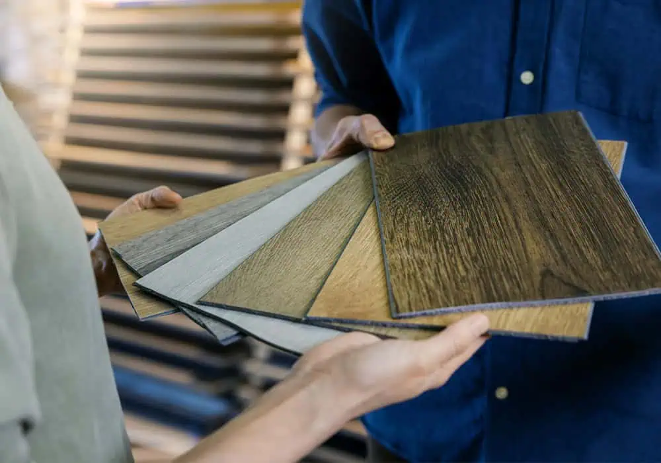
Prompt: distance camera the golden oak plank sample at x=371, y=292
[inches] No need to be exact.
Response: 26 inches.

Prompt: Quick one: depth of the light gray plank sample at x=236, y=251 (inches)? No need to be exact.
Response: 29 inches.

